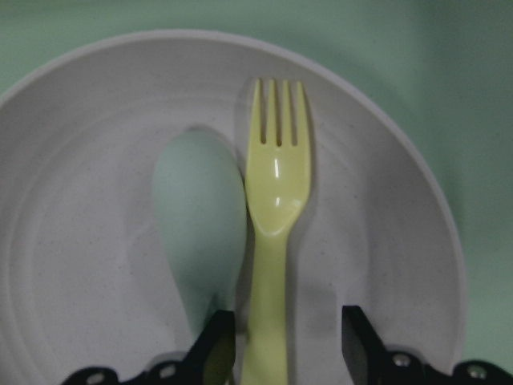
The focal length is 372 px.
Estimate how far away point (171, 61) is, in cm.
13.5
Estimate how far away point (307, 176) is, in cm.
14.9
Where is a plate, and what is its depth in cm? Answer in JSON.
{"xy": [97, 201], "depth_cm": 15.7}
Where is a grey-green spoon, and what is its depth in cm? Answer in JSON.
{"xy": [199, 217], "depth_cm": 14.4}
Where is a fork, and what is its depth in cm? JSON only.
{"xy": [276, 184], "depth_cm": 14.8}
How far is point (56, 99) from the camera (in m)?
0.14
